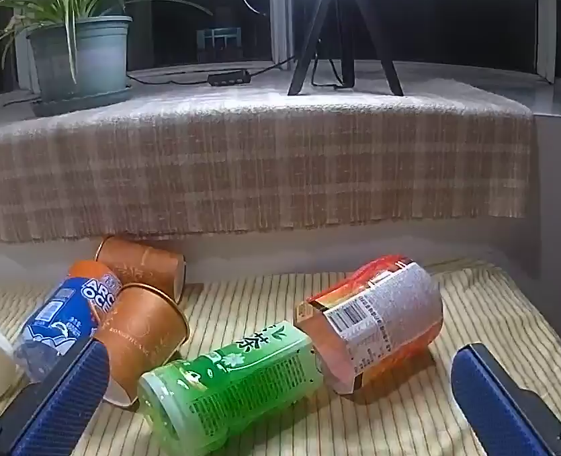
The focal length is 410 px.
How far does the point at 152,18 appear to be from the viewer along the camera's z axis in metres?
1.043

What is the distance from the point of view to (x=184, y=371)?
245 mm

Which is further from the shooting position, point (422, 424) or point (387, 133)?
point (387, 133)

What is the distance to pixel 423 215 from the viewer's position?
1.447 ft

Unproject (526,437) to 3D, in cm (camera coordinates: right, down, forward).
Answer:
(5.0, 4.3, 6.5)

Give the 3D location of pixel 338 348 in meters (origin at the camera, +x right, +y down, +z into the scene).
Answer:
(0.040, 0.083, 0.275)

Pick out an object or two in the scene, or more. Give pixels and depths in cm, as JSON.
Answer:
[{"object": "green bottle", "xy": [229, 380], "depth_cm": 24.9}]

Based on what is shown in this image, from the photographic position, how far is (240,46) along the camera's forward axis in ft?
3.610

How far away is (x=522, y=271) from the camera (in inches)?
19.22

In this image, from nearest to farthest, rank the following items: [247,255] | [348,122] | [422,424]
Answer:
[422,424], [348,122], [247,255]

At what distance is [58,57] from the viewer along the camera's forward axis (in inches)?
17.11

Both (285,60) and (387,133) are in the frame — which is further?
(285,60)

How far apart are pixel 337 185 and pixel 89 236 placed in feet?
0.908

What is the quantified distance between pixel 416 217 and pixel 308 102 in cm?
17.5

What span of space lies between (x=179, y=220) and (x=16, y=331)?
21.7cm

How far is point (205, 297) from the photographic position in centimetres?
42.9

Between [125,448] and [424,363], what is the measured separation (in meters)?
0.246

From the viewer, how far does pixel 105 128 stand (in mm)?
383
